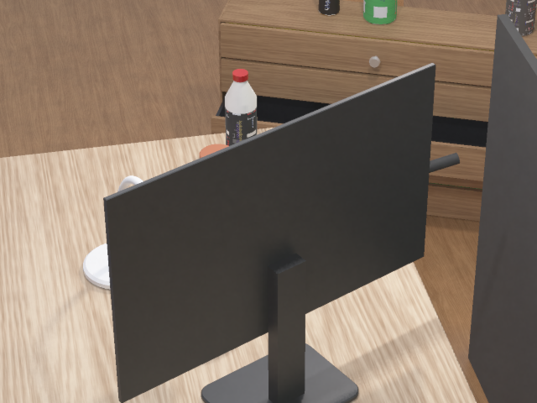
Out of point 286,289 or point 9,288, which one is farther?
point 9,288

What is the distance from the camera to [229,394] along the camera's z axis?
266.8cm

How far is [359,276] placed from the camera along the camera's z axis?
2.66m

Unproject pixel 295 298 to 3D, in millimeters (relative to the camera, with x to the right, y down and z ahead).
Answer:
(42, 150, 2540)

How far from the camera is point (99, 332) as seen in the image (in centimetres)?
281.2

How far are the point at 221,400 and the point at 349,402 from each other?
0.682 feet

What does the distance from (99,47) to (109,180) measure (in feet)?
6.22

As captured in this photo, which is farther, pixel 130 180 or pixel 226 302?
pixel 130 180

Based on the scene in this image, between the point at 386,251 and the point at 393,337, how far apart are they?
0.20m

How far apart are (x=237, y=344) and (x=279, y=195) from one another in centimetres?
26.1

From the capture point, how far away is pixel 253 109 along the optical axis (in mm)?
3190

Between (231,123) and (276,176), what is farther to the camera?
(231,123)

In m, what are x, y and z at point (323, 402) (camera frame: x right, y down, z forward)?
(0.089, 0.324, 2.650)

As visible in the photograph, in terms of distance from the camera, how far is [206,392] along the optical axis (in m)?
2.67

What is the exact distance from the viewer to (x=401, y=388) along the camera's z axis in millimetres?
2692

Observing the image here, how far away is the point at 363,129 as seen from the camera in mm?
2494

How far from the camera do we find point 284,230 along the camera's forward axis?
2.49 meters
